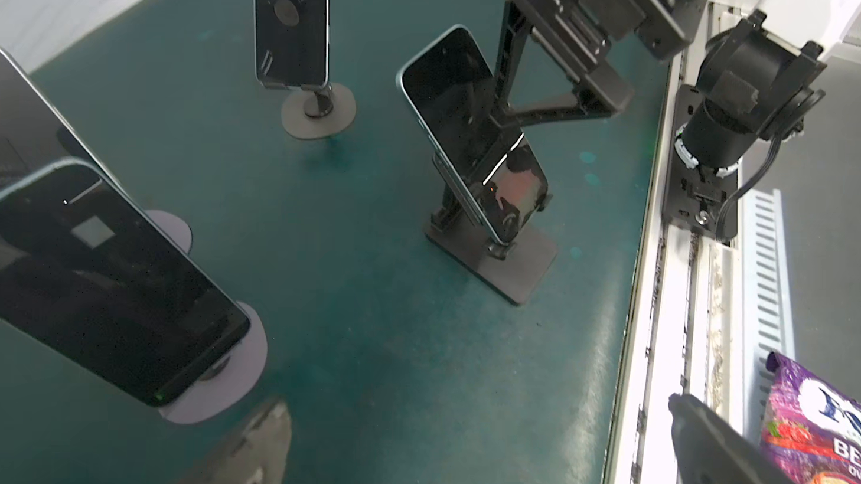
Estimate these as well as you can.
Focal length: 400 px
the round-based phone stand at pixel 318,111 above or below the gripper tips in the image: above
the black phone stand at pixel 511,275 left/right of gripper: right
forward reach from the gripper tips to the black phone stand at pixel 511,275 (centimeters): 22.3
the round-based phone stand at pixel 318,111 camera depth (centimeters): 44.7
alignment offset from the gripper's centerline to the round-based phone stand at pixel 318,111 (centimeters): 18.1 to the left, 3.5 down
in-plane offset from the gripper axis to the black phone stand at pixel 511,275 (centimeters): 2.8 to the right, 13.2 down
